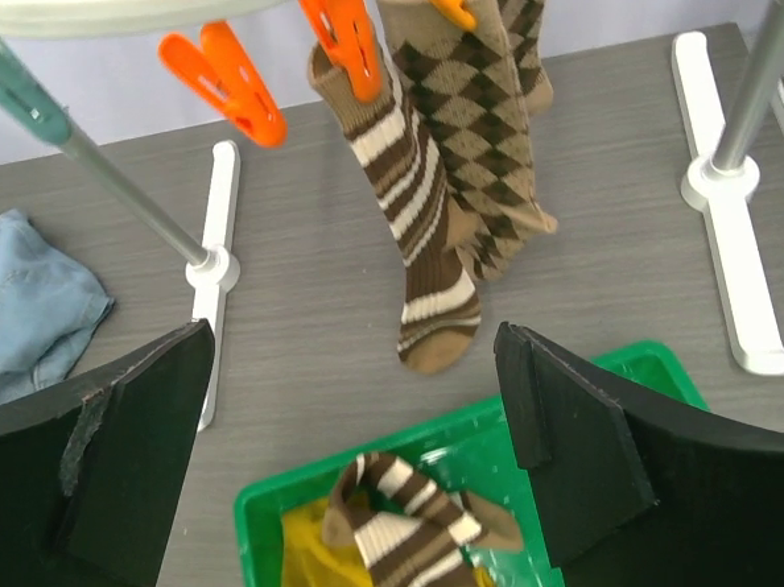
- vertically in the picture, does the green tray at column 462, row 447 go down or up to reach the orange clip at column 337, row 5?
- Up.
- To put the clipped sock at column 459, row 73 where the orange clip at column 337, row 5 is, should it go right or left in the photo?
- Left.
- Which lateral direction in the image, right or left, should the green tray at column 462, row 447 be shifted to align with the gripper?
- Left.
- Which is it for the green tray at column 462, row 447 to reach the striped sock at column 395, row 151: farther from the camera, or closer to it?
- Closer.
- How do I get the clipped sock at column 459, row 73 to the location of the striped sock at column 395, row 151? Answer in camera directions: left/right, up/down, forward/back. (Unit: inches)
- 1.3 in to the left, 1.6 in down and 0.0 in forward.
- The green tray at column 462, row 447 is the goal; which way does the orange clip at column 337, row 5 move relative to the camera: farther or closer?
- Farther.
